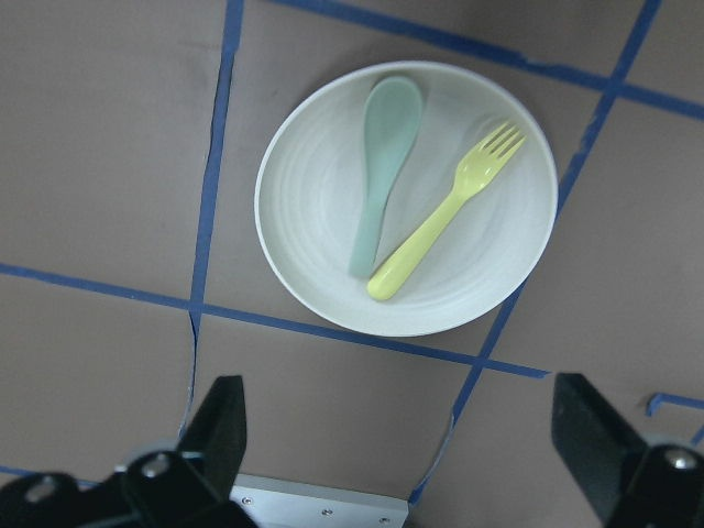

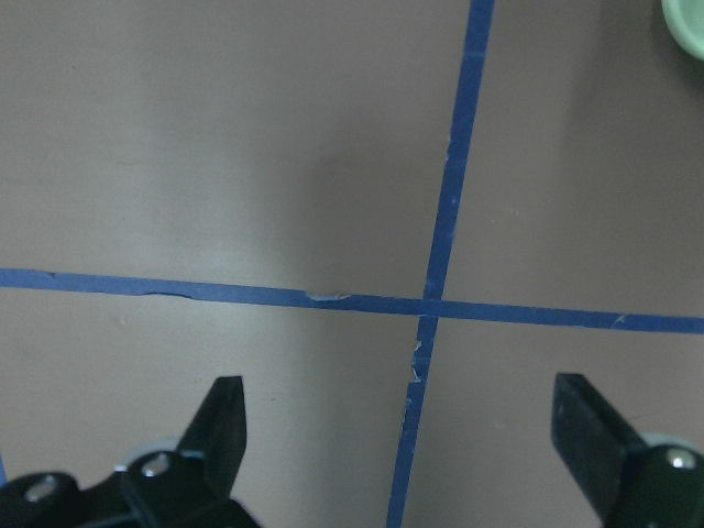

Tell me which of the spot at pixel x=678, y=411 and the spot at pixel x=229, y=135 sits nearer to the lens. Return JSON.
{"result": "spot at pixel x=229, y=135"}
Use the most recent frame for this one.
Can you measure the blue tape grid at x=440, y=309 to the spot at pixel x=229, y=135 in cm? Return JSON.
{"result_cm": 13.2}
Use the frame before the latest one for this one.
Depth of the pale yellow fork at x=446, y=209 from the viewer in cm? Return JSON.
{"result_cm": 35.6}
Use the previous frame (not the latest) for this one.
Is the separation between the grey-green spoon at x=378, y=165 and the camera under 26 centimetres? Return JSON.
{"result": false}
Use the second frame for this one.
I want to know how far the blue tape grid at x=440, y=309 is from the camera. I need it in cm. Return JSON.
{"result_cm": 26.3}
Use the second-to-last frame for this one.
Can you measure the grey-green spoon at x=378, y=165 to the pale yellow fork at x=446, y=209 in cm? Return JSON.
{"result_cm": 5.5}
